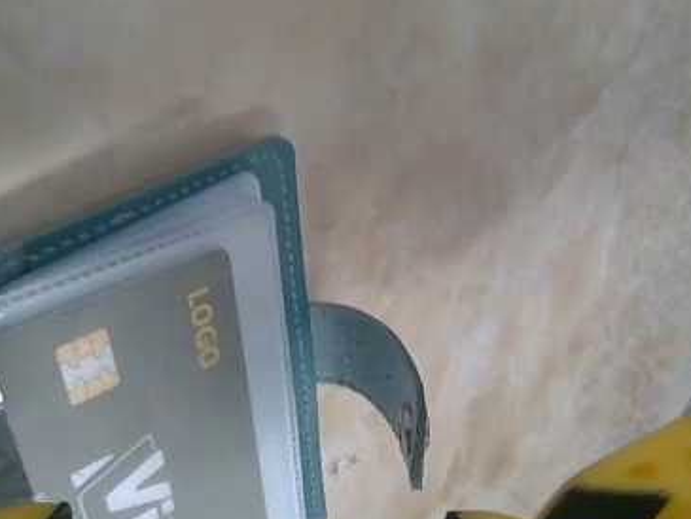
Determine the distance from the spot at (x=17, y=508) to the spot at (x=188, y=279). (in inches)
1.9 in
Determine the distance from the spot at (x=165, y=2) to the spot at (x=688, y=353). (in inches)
19.9 in
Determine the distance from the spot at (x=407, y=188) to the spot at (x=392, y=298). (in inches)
1.2 in
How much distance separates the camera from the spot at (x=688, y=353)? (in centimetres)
54.0 cm
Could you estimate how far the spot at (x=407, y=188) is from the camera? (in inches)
7.8 in
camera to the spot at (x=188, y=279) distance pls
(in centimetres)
12.1 cm
